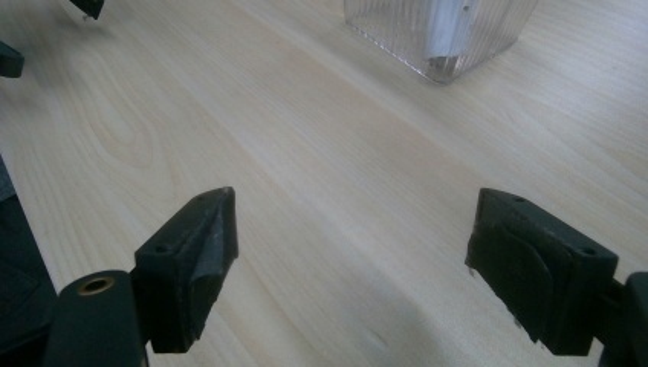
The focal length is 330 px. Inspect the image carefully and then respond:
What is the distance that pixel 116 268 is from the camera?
0.16m

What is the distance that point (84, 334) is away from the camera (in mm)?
51

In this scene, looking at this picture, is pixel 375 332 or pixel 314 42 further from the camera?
pixel 314 42

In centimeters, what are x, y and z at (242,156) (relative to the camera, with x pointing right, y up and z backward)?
(-4.6, 1.5, -18.8)

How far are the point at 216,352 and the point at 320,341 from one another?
4.3 cm

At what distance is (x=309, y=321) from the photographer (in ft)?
0.46

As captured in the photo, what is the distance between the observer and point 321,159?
0.18m

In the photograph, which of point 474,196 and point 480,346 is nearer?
point 480,346

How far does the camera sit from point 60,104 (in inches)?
8.73

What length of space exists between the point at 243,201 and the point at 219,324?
60 millimetres

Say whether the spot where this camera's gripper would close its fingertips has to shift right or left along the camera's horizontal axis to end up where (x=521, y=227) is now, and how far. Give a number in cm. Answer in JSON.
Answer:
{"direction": "right", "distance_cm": 3.9}

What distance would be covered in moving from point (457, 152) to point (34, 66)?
304 millimetres

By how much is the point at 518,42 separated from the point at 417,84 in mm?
85

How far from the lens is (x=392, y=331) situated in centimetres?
13.6

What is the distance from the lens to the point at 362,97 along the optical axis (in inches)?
8.17

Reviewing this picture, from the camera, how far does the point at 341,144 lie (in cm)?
18.9

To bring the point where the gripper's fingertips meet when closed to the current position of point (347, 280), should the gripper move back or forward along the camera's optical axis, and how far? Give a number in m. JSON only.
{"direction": "forward", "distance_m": 0.035}

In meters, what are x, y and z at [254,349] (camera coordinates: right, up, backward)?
(-0.028, -0.068, -0.135)

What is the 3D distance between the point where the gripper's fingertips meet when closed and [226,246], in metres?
0.04

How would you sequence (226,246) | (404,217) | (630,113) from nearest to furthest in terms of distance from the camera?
1. (226,246)
2. (404,217)
3. (630,113)

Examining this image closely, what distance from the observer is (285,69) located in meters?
0.23

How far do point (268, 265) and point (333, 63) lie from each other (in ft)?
0.47

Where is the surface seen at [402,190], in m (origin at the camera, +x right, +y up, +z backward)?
(0.041, -0.004, -0.170)

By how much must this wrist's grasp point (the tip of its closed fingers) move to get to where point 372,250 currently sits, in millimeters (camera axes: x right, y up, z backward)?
(14, -24, -42)

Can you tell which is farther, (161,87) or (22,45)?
(22,45)

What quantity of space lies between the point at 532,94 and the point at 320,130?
132 mm

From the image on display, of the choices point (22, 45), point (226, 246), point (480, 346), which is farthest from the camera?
point (22, 45)
